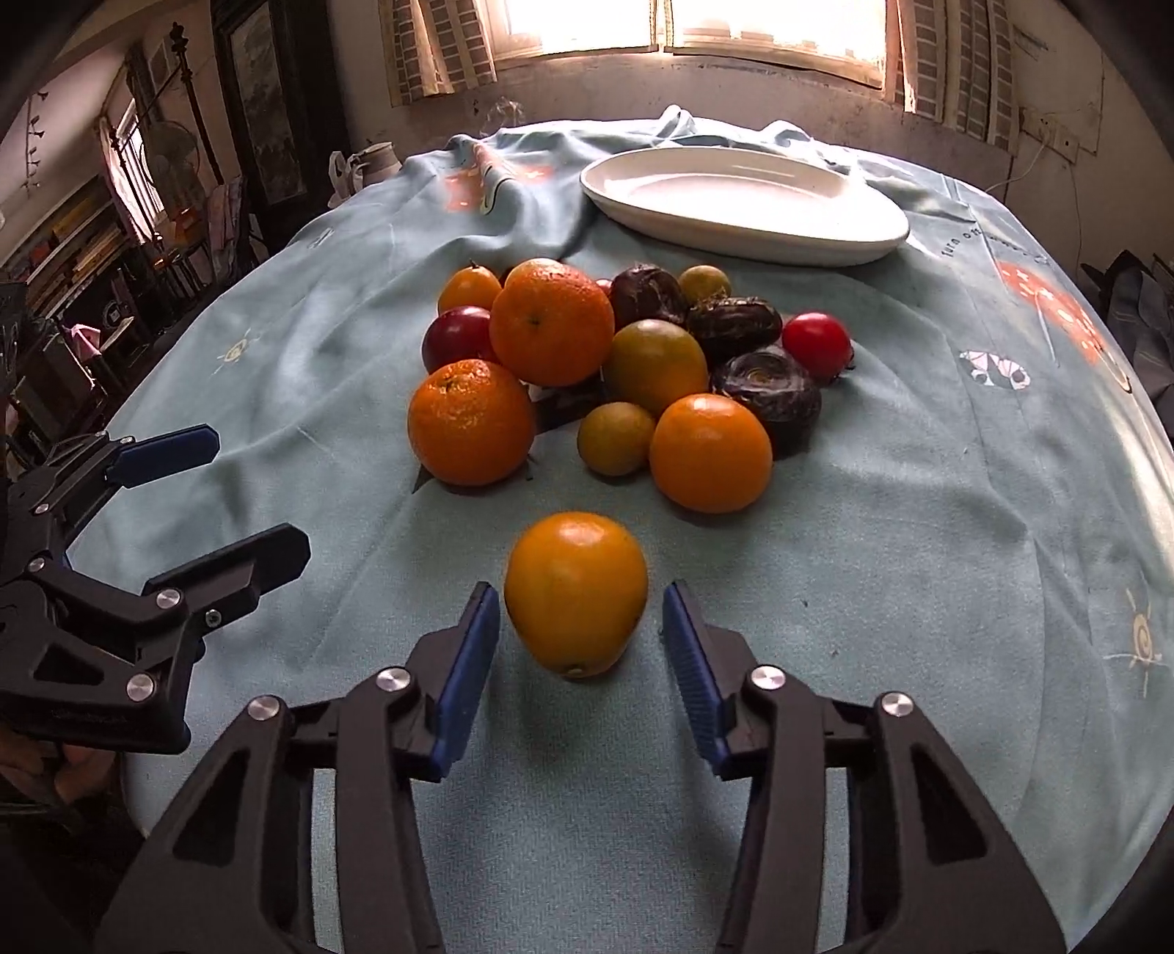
Side to side, the width of the yellow fruit at x=577, y=574 is about 1.4 inches.
Comparing the white plate with the yellow-green fruit at x=703, y=282, the nearer to the camera is the yellow-green fruit.
